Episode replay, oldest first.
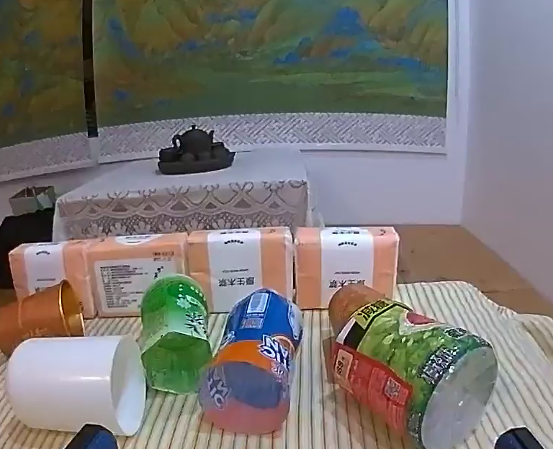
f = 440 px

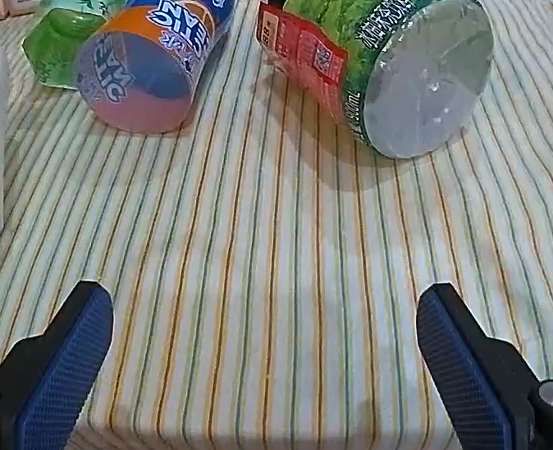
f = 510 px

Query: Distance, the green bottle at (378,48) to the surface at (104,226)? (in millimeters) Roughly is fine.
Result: 146 mm.
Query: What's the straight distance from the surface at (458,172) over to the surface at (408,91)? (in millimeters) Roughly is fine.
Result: 52 mm.
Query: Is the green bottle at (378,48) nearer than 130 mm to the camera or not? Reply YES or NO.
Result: NO.
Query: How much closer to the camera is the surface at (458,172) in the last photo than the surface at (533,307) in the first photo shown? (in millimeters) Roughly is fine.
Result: 892 mm.
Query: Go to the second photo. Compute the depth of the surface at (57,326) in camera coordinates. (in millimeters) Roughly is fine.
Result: 94 mm.
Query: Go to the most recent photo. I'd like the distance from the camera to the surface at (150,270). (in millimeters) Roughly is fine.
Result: 212 mm.
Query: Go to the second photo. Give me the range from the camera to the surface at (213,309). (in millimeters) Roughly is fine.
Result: 198 mm.
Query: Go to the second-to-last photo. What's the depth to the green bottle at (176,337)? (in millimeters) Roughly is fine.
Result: 328 mm.
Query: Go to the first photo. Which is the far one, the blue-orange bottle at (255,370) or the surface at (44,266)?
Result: The surface at (44,266).
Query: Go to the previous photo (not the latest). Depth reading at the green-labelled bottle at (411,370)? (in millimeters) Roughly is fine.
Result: 252 mm.
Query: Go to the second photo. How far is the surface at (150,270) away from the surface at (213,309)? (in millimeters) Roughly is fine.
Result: 35 mm.
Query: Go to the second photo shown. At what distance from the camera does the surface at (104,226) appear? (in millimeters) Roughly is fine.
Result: 229 mm.
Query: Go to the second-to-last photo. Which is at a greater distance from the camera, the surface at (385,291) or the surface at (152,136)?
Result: The surface at (152,136).
